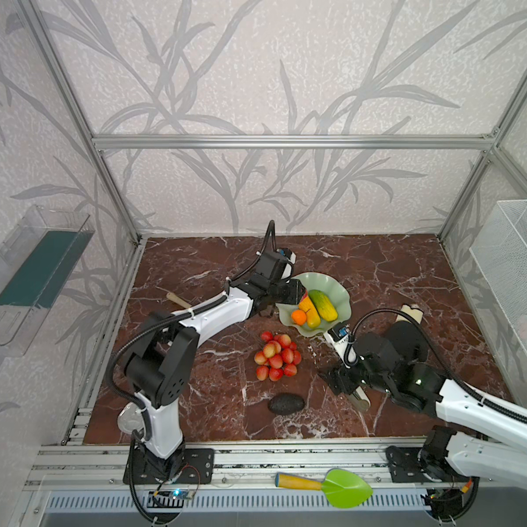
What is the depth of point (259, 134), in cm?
96.6
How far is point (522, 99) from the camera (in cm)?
85.7
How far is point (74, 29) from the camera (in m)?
0.753
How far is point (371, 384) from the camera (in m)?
0.655
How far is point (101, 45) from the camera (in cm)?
78.2
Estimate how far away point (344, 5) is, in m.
0.735
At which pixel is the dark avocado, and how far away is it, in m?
(282, 403), 0.801 m
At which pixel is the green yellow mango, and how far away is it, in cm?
(326, 310), 97.8 cm
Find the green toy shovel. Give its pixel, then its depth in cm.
(342, 488), 72.5 cm
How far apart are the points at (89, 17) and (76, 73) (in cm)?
14.2
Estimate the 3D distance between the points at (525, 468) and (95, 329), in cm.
110.2
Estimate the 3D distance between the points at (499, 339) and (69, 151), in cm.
136.7
